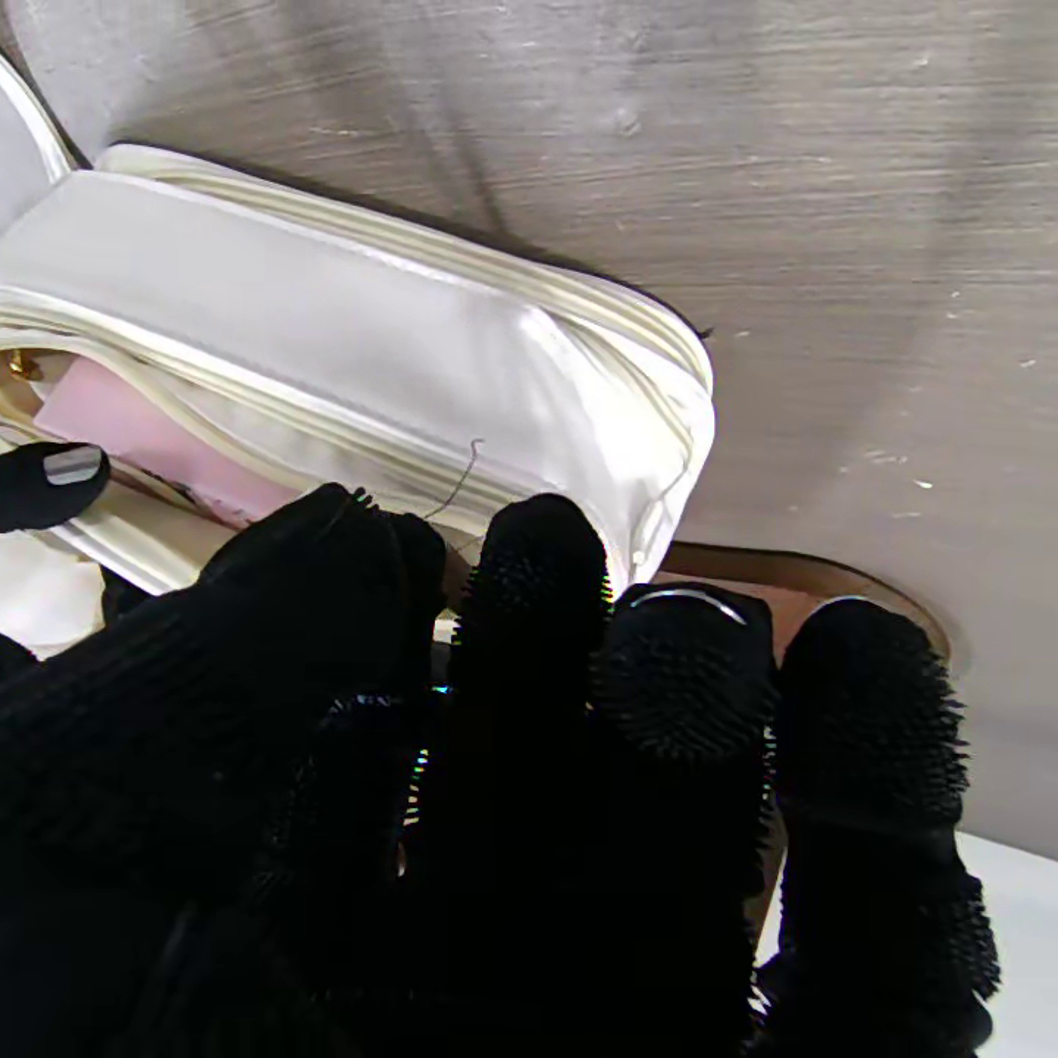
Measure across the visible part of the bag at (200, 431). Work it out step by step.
Real span ≈ 13.0 cm
Edges: (141, 585), (293, 192)
Span in pixels = √((293 - 141)² + (585 - 192)²) = 421 px
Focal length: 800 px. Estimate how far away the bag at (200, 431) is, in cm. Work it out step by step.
Depth = focal length · real span / span in pixels = 800 · 13.0 / 421 = 24.7 cm
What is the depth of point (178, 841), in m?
0.063
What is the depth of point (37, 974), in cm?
5.2
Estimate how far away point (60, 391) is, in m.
0.269
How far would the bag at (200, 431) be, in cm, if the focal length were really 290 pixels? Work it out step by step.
Depth = focal length · real span / span in pixels = 290 · 13.0 / 421 = 9.0 cm
